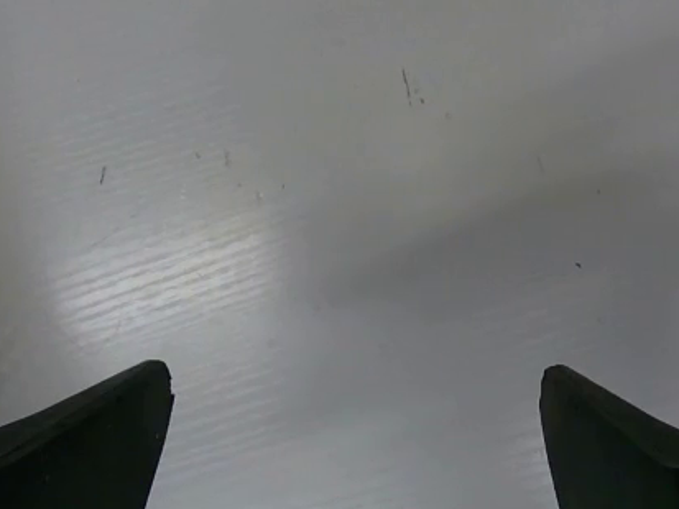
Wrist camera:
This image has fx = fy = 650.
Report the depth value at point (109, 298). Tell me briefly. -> Looks like 24.7 centimetres.
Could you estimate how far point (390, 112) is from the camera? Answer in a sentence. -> The camera is 23.6 centimetres from point (390, 112).
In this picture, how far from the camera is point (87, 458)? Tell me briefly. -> 10.9 centimetres, roughly.
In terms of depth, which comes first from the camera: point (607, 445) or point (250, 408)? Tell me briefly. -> Point (607, 445), by the look of it.
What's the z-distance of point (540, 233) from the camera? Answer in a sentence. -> The camera is 23.5 centimetres from point (540, 233).
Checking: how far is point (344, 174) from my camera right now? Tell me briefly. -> About 23.9 centimetres from the camera.
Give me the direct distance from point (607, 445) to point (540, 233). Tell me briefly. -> ~14.3 centimetres
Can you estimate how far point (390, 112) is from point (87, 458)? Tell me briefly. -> About 16.5 centimetres, straight-line.
